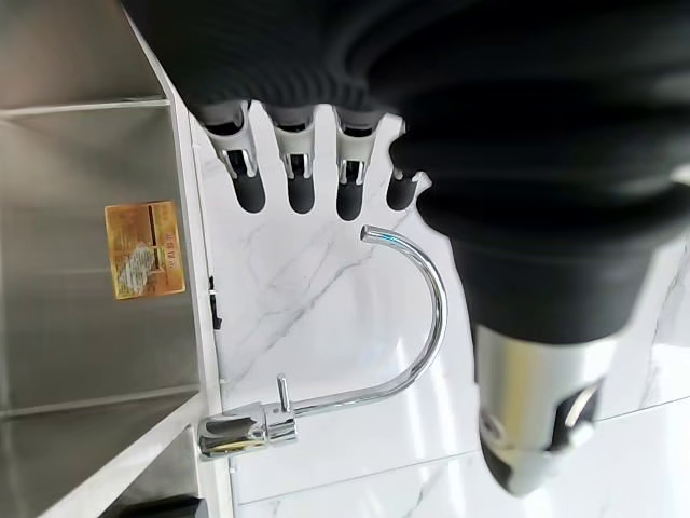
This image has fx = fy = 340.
Prompt: I want the one farther from the camera, the spot at pixel (x=278, y=64) or the spot at pixel (x=122, y=288).
Response: Looks like the spot at pixel (x=122, y=288).

Prompt: Depth to the spot at pixel (x=371, y=498), please. Give it in m.
Response: 0.492 metres, roughly.

Prompt: From this vantage point, how far off is the spot at pixel (x=317, y=360) (m)?
Response: It's about 0.502 metres away.

Prompt: I need to know which of the spot at pixel (x=491, y=409) and the spot at pixel (x=378, y=337) is farther from the camera.
Response: I'd go with the spot at pixel (x=378, y=337).

Prompt: How far away from the viewer does the spot at pixel (x=401, y=246) sit (m)?
Response: 0.428 metres from the camera.

Prompt: What's the as-the-crow-flies distance from the spot at pixel (x=317, y=360) to the spot at pixel (x=378, y=337) (m)?
Response: Around 0.102 metres.

